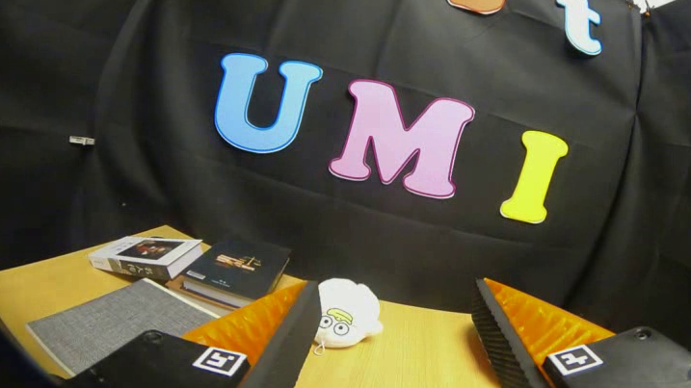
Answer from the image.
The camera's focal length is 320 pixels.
Question: Of the table located at column 414, row 364 and the surface at column 571, row 297, which is a longer way from the camera?
Answer: surface at column 571, row 297

Question: Camera distance of the soft toy located at column 347, row 315? (Unit: cm) Just the number.
Answer: 56.3

Question: Find the distance between the surface at column 436, row 268 and the camera. (Unit: cm) Just the number.
Answer: 90.2

Question: does the surface at column 376, row 353 sit closer to the lens than the surface at column 305, row 380 does
Answer yes or no.
Answer: No

Question: quick check: the surface at column 256, row 267 or the surface at column 324, row 204 closer to cam?
Answer: surface at column 256, row 267

